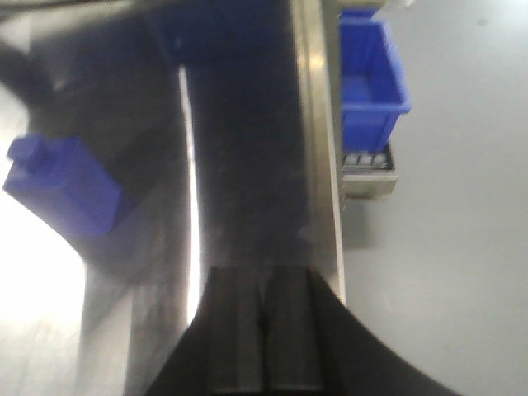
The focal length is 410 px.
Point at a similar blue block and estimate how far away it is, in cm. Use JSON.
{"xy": [371, 74], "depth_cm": 126.4}
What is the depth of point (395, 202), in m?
1.243
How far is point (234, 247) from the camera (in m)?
0.295
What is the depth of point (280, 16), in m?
0.458
